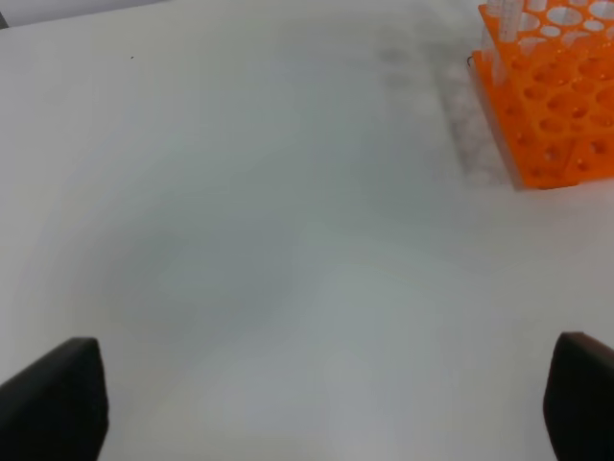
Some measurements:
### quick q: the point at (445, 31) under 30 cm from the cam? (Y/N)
N.

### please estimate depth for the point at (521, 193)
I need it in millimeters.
Roughly 393 mm from the viewpoint.

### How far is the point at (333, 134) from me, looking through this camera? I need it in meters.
Its depth is about 0.44 m.

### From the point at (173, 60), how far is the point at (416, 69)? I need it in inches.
Around 8 in, point to point.

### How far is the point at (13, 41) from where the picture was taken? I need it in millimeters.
I'd say 530 mm.

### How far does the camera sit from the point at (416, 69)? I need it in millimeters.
I'd estimate 484 mm.

